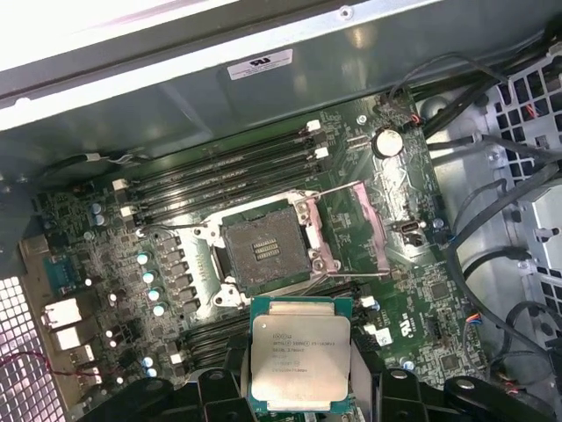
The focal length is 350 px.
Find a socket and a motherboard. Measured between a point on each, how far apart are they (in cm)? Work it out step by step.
Socket: pixel (264, 251), depth: about 27.1 cm
Motherboard: pixel (421, 291), depth: about 27.7 cm
Offset across the image: about 13.0 cm
Depth offset = 27.7 - 27.1 = 0.6 cm
Total distance = sqrt(offset across the image^2 + depth offset^2) = sqrt(13.0^2 + 0.6^2) = 13.0 cm
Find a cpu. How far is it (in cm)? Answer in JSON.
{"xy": [299, 356], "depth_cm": 14.6}
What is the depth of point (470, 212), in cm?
29.0
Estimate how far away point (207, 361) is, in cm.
27.2
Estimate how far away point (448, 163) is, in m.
0.288
